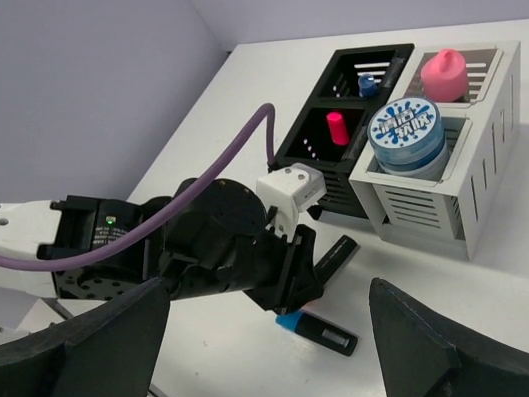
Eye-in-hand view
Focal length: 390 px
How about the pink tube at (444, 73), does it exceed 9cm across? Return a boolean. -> False
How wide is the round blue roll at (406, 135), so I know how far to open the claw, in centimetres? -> 6.2cm
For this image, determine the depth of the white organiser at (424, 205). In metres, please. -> The camera is 0.388m from the white organiser at (424, 205).
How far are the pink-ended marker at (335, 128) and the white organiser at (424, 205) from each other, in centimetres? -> I'd say 14.0cm.
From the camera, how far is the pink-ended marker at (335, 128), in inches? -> Estimated at 17.9in.
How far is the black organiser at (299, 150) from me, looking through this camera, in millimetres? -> It's about 475mm away.
